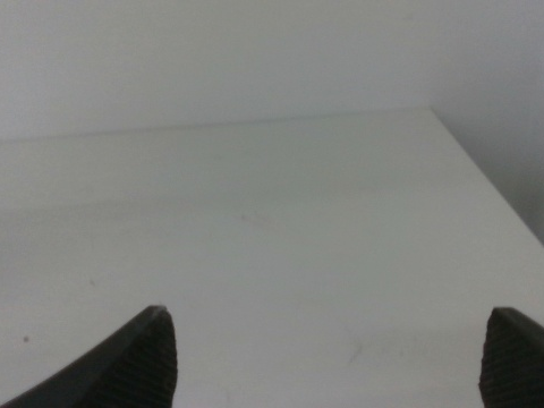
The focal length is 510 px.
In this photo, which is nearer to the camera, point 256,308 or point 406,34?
point 256,308

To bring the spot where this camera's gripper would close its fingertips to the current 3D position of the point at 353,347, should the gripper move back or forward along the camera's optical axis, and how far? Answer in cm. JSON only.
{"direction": "forward", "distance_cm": 19.8}

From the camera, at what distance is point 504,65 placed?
0.620 metres

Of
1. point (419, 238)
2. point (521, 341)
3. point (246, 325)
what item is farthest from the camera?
point (419, 238)

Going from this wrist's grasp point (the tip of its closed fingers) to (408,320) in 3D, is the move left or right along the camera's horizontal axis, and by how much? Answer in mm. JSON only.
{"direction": "right", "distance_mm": 77}

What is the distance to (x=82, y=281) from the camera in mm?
396

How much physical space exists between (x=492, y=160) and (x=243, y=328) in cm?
48.4

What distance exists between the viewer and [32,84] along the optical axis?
613 millimetres

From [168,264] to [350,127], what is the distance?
304 millimetres

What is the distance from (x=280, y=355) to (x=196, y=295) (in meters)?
0.085

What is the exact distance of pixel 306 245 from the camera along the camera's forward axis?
41.2cm

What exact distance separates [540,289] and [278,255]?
0.620 ft

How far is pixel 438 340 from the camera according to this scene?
0.314m

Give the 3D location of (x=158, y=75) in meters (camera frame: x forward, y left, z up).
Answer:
(0.612, 0.134, 0.151)

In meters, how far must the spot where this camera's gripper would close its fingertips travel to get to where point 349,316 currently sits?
0.228

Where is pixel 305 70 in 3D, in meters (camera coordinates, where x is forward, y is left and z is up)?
(0.616, -0.040, 0.160)

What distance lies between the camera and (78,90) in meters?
0.618

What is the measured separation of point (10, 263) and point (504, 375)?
1.351ft

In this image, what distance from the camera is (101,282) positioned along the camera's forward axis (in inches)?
15.47

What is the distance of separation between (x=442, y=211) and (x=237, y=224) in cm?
17.8

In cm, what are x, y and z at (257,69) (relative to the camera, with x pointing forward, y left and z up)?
(61.3, 1.7, 16.0)

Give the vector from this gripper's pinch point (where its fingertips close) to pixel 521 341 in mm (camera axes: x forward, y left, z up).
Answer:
(-21, -35, 6)

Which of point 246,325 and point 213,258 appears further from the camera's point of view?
point 213,258

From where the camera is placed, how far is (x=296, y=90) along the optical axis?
62.6 centimetres

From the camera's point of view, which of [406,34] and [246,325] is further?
[406,34]

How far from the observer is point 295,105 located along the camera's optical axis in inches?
25.02

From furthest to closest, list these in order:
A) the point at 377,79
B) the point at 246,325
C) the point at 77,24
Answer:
the point at 377,79 → the point at 77,24 → the point at 246,325
